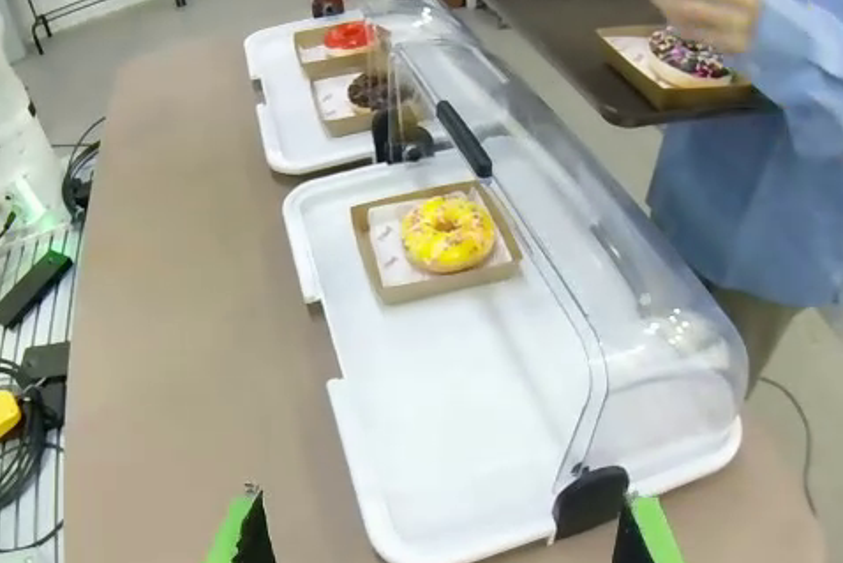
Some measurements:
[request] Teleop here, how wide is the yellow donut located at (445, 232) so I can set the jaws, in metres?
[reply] 0.091 metres
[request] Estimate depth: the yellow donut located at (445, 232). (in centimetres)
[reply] 62.9 centimetres
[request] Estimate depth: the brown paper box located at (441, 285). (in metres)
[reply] 0.605 metres
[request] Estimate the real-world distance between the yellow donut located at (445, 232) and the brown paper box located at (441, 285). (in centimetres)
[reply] 6.0 centimetres
